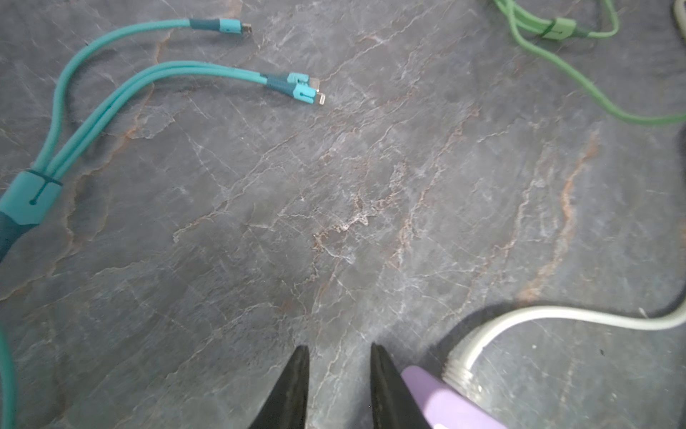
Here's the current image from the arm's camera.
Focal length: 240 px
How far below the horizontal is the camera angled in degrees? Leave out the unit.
73
